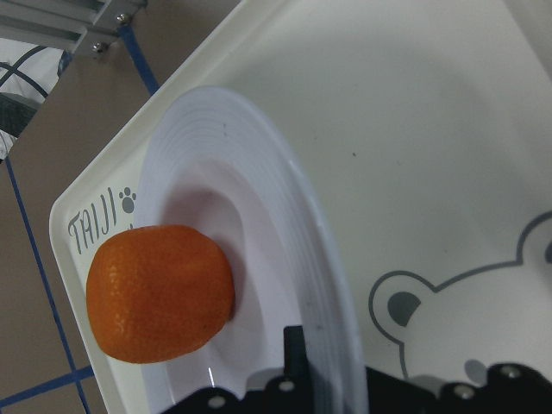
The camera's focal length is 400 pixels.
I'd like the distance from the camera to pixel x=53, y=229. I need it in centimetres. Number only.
35.2

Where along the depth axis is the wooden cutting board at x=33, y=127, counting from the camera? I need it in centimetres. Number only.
no wooden cutting board visible

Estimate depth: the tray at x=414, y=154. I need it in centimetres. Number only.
17.5

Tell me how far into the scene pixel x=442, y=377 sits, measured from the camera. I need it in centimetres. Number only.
17.8

